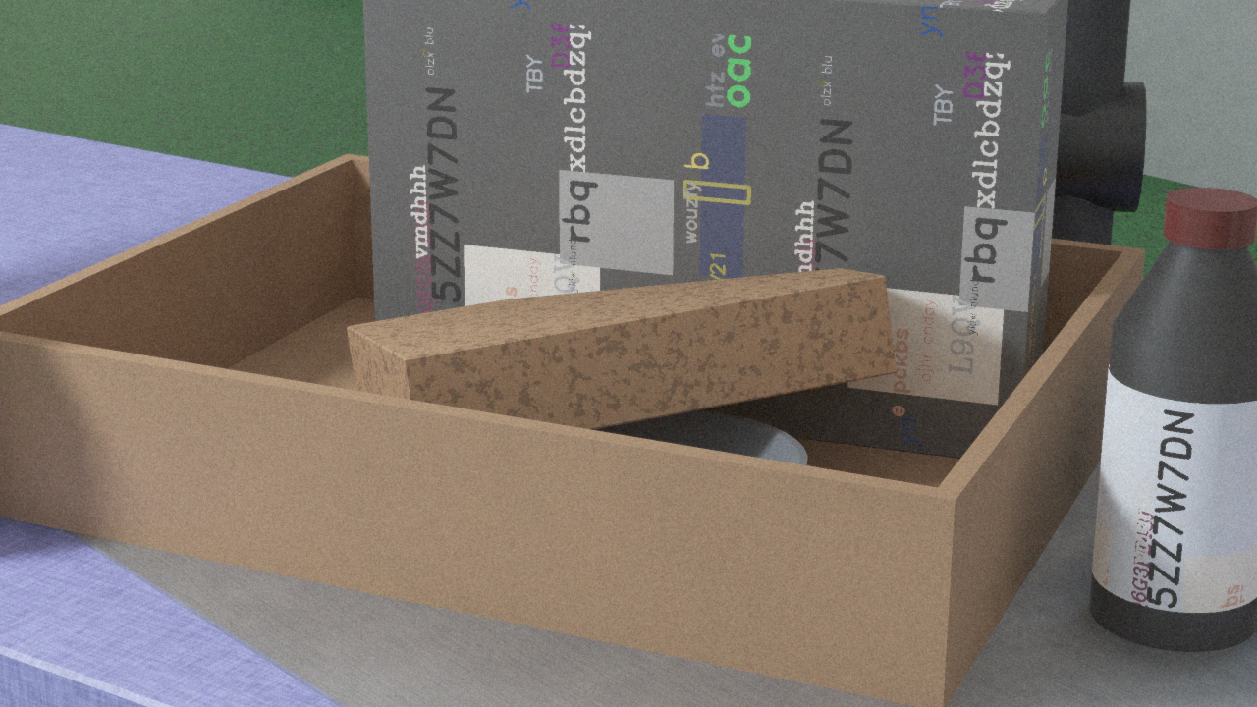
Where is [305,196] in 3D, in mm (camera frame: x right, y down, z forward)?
(-156, -76, 1052)

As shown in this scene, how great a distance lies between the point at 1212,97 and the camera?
3743 mm

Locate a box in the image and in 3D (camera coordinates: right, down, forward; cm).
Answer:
[634,348], at (0.2, -0.2, 83.0)

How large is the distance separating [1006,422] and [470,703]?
206 millimetres

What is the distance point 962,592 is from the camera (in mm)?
715

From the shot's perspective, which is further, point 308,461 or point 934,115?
point 934,115

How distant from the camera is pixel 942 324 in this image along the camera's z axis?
89.2 centimetres

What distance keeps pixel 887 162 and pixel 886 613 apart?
0.769 feet

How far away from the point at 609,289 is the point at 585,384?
0.12 meters

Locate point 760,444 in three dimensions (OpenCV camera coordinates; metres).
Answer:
(0.052, 0.036, 0.857)

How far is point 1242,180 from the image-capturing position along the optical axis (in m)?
3.73

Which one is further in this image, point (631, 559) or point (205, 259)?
point (205, 259)

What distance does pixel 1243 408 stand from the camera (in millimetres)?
723

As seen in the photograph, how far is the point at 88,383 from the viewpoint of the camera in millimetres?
817

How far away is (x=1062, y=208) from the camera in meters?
1.00

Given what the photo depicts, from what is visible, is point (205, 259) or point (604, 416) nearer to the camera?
point (604, 416)

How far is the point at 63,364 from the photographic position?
0.82 metres

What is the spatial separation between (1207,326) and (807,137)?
219 millimetres
